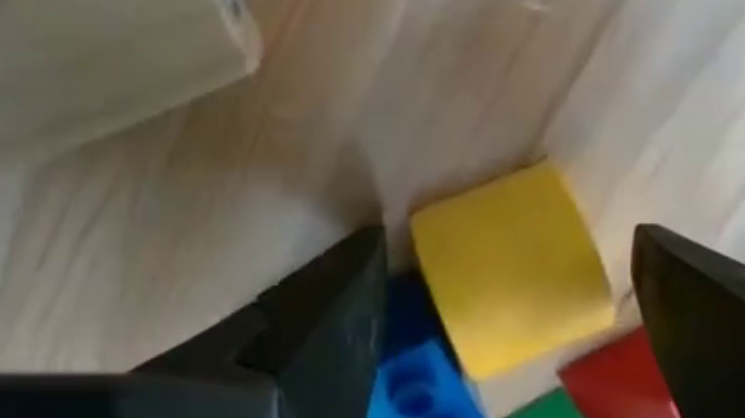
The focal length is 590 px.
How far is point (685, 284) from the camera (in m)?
0.087
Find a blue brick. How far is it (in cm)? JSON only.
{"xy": [420, 388], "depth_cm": 10.8}
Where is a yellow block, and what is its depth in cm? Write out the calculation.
Location: (507, 268)
Edge pixels: (477, 186), (548, 351)
Apparent size = √((548 − 477)² + (351 − 186)²) = 180 px
Physical size ≈ 3.2 cm
Depth = focal length × physical size / apparent size = 590 × 3.2 / 180 = 10.5 cm
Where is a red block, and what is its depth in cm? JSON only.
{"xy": [629, 388], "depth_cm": 13.6}
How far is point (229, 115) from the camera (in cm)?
9.5
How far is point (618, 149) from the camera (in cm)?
11.6
